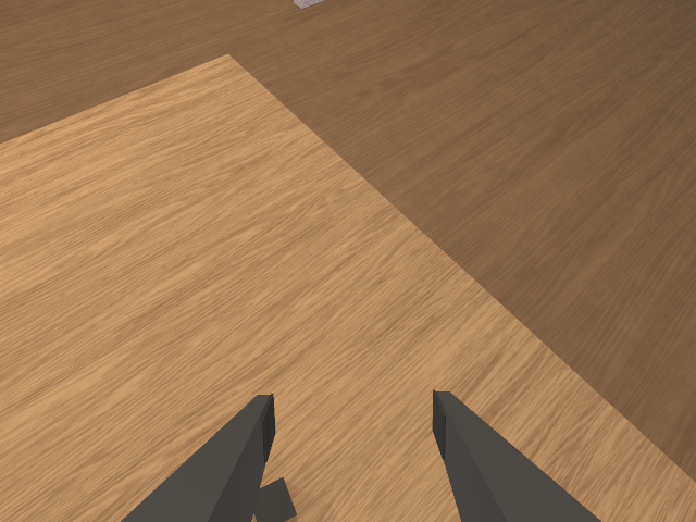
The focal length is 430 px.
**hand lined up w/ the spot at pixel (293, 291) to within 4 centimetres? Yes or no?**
no

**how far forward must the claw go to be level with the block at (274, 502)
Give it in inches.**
approx. 7.1 inches

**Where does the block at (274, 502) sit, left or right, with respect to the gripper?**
left

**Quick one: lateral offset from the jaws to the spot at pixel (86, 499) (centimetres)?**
left 22.2 centimetres

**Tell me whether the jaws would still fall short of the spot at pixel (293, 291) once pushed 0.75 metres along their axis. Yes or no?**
no

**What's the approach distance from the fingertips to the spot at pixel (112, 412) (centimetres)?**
approx. 23.5 centimetres

